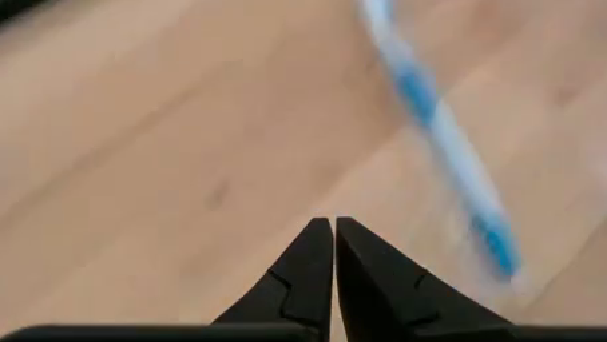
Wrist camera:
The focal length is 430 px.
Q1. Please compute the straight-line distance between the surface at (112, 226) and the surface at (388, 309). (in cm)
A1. approximately 16.1 centimetres

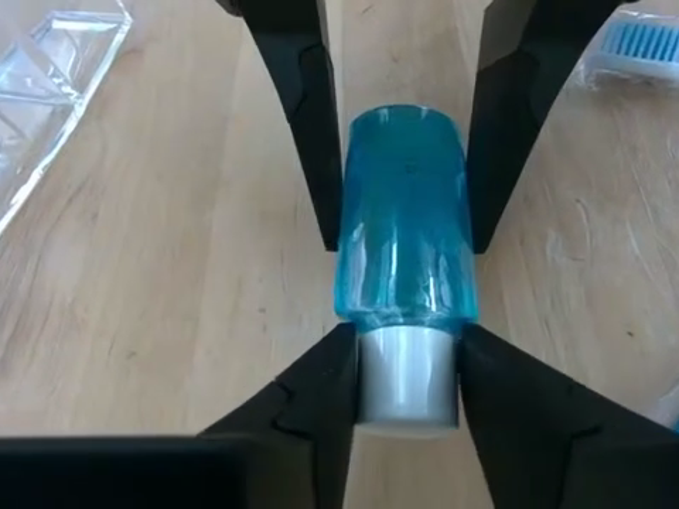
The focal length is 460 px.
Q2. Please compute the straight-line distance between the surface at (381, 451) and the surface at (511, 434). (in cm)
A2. approximately 5.1 centimetres

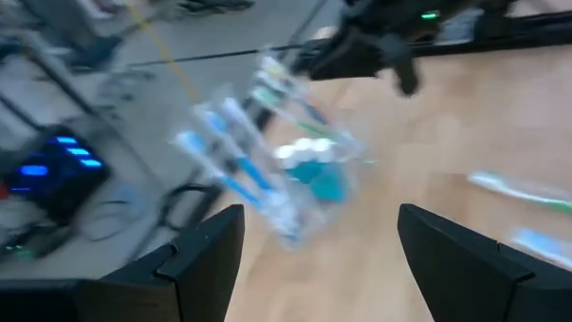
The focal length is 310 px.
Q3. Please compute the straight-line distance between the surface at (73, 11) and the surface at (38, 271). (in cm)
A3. approximately 244.8 centimetres

